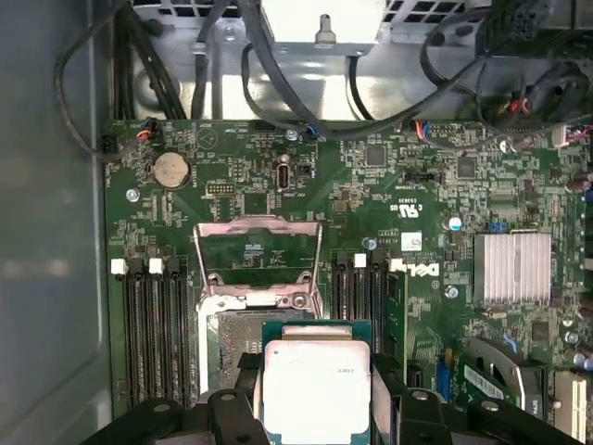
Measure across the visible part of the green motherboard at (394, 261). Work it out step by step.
True span ~ 29.3 cm
Opposite edges: (111, 268), (583, 258)
Apparent span = sqrt((583 - 111)**2 + (268 - 258)**2) = 472 px
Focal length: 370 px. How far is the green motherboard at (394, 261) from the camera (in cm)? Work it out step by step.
Distance = focal length * true span / apparent span = 370 * 29.3 / 472 = 23.0 cm
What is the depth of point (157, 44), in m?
0.231
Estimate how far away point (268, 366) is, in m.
0.141
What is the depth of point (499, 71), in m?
0.240
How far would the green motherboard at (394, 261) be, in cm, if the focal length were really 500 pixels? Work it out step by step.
Distance = focal length * true span / apparent span = 500 * 29.3 / 472 = 31.0 cm
